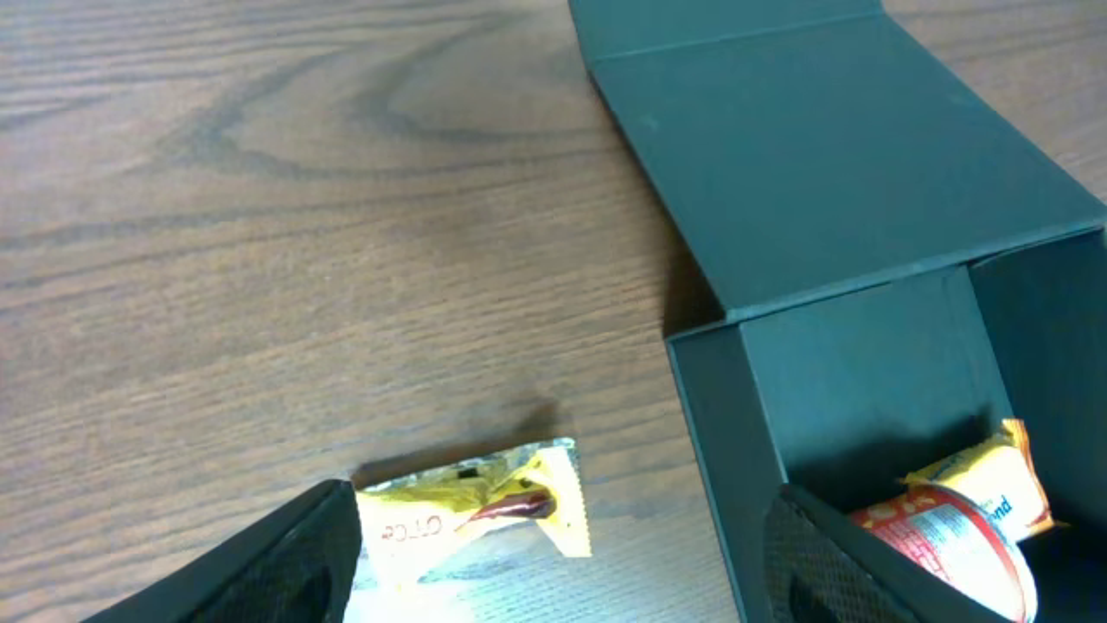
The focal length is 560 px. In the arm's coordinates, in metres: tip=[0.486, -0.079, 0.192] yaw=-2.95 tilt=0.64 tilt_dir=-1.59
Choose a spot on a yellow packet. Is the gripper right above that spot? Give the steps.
Yellow packet: at (428, 511)
Where the gripper would land: (495, 440)
Gap right in the picture ≈ -0.031 m
Gap up in the picture ≈ -0.029 m
Picture right, in the arm's axes = (cos(yaw), sin(yaw)) = (cos(-2.95), sin(-2.95)) = (-0.982, -0.190)
Picture up, in the arm's axes = (-sin(yaw), cos(yaw)) = (0.190, -0.982)
Move = gap right × picture right + gap up × picture up = -0.031 × (-0.982, -0.190) + (-0.029) × (0.190, -0.982) = (0.025, 0.034) m
Target = tip + move = (0.486, -0.079) + (0.025, 0.034) = (0.511, -0.045) m
Length of the move = √(0.025² + 0.034²) = 0.042 m
Lined up (within 0.02 m)? 0.042 ≥ 0.02, so no
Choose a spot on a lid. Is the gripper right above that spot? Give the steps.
Lid: at (848, 179)
Where the gripper would land: (495, 440)
Gap right in the picture ≈ 0.162 m
Gap up in the picture ≈ 0.127 m
Picture right, in the arm's axes = (cos(yaw), sin(yaw)) = (cos(-2.95), sin(-2.95)) = (-0.982, -0.190)
Picture up, in the arm's axes = (-sin(yaw), cos(yaw)) = (0.190, -0.982)
Move = gap right × picture right + gap up × picture up = 0.162 × (-0.982, -0.190) + 0.127 × (0.190, -0.982) = (-0.135, -0.155) m
Target = tip + move = (0.486, -0.079) + (-0.135, -0.155) = (0.351, -0.234) m
Length of the move = √((-0.135)² + (-0.155)²) = 0.206 m
Lined up (within 0.02 m)? 0.206 ≥ 0.02, so no
